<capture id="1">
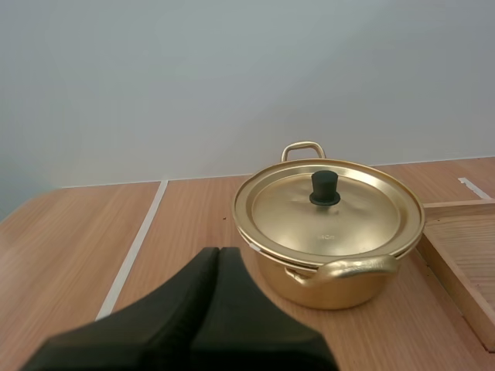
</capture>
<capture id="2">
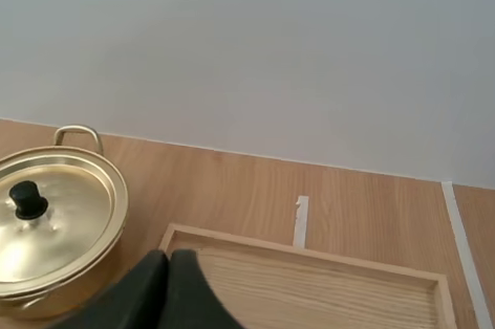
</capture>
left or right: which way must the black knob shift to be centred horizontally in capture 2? right
